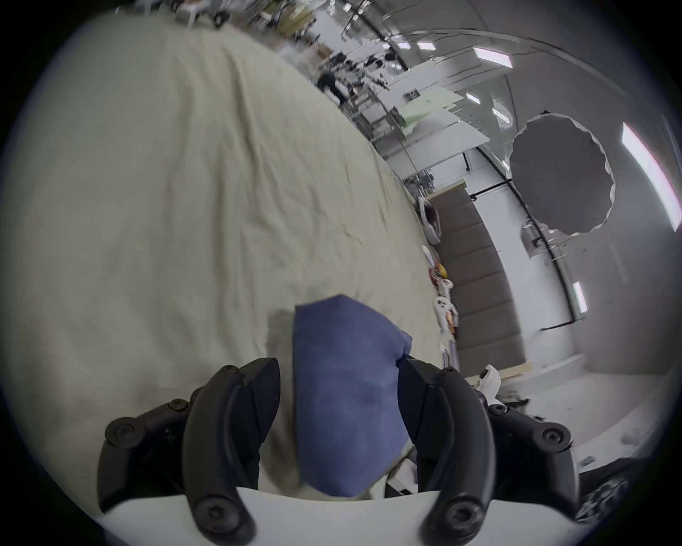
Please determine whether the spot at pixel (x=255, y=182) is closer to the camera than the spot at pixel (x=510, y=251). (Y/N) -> Y.
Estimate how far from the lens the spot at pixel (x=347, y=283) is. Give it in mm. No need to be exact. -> 255
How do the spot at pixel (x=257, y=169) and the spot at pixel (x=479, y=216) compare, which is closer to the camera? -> spot at pixel (x=257, y=169)
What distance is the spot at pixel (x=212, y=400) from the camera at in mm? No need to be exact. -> 56
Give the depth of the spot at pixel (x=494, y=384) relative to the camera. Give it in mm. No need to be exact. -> 178
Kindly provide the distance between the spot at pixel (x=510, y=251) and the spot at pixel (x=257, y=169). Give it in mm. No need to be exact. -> 8432
